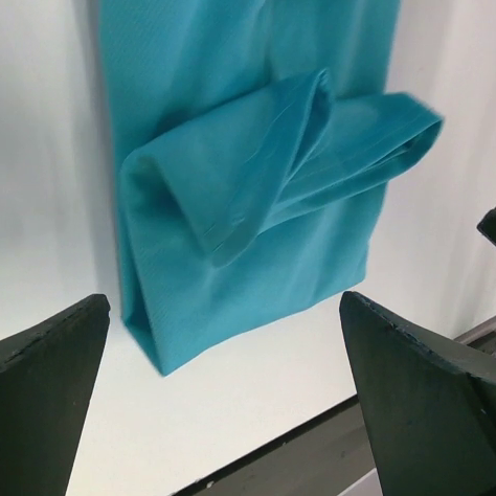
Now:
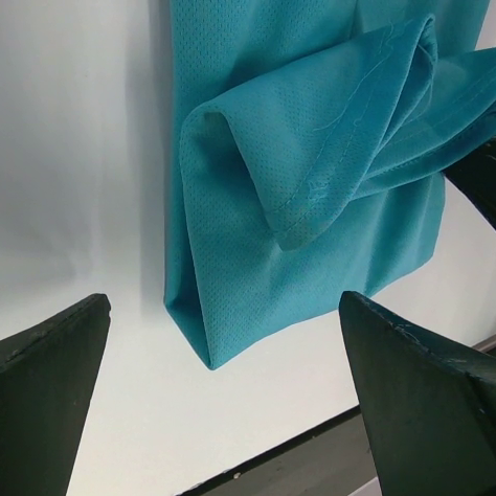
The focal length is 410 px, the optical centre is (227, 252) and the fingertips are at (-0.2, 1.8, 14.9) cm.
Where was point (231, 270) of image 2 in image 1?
[173, 287]
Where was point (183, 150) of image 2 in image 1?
[124, 186]
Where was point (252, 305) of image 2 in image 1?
[196, 316]
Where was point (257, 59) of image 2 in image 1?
[183, 107]
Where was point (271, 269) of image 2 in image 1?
[211, 284]
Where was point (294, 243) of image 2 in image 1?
[221, 261]
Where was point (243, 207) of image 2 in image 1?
[180, 232]
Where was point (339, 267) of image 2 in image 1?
[278, 280]
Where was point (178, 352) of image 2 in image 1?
[139, 364]
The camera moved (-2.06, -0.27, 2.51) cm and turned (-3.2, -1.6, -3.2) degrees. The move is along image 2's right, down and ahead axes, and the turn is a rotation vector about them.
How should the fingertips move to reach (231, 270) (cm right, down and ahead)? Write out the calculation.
Same point in image 1: (173, 287)
Lens distortion: small
Without the rotation = (173, 287) rotated by (3.2, 1.6, 3.2) degrees = (184, 261)
Disparity in x = 184 - 231 = -47 px
Pixels from centre = 184 - 227 = -43 px
Depth = (focal length × move right - pixels from centre × move ahead) / disparity = (410 × (-2.06) - (-43) × 2.51) / (-47) = (-844.6 - (-107.93)) / (-47) = -736.67 / (-47) = 15.7 cm
Right of the camera = (x - centre x) × depth / focal length = (231 - 227) × 15.7 / 410 = 0.2 cm
Down from the camera = (y - centre y) × depth / focal length = (270 - 252) × 15.7 / 410 = 0.7 cm
Offset = (right, down, depth) - fingertips = (0.2, 0.7, 15.7) - (-0.2, 1.8, 14.9) = (0.4, -1.1, 0.8) cm
If I closed now, would that point be between the fingertips? maybe
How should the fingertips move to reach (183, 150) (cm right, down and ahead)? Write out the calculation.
Same point in image 1: (124, 186)
Lens distortion: small
Without the rotation = (124, 186) rotated by (3.2, 1.6, 3.2) degrees = (140, 157)
Disparity in x = 140 - 183 = -43 px
Pixels from centre = 140 - 227 = -87 px
Depth = (focal length × move right - pixels from centre × move ahead) / disparity = (410 × (-2.06) - (-87) × 2.51) / (-43) = (-844.6 - (-218.37)) / (-43) = -626.23 / (-43) = 14.6 cm
Right of the camera = (x - centre x) × depth / focal length = (183 - 227) × 14.6 / 410 = -1.6 cm
Down from the camera = (y - centre y) × depth / focal length = (150 - 252) × 14.6 / 410 = -3.6 cm
Offset = (right, down, depth) - fingertips = (-1.6, -3.6, 14.6) - (-0.2, 1.8, 14.9) = (-1.4, -5.4, -0.3) cm
If I closed now, would that point be between the fingertips? no
